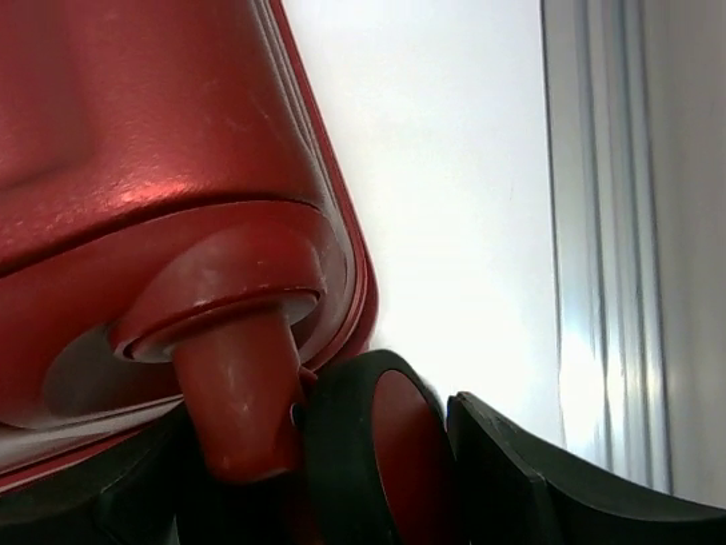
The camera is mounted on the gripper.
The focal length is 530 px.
the luggage at <67, 160> sideways distance from gripper = 5cm left
tool tip to the double caster wheel at <386, 496> = 5cm
finger-to-metal rail at <599, 267> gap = 27cm
